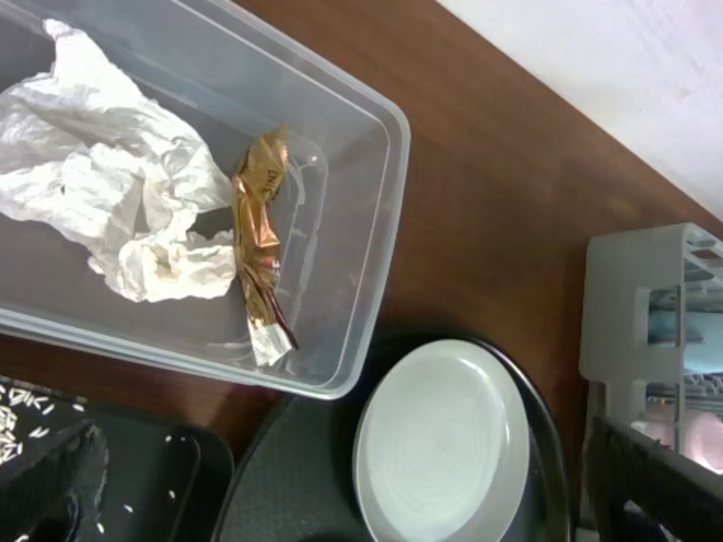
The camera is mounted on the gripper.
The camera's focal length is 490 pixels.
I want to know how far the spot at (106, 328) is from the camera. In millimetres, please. 294 mm
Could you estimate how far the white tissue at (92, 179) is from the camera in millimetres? 263 mm
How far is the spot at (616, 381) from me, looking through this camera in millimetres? 507 mm
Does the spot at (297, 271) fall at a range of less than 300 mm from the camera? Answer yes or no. No
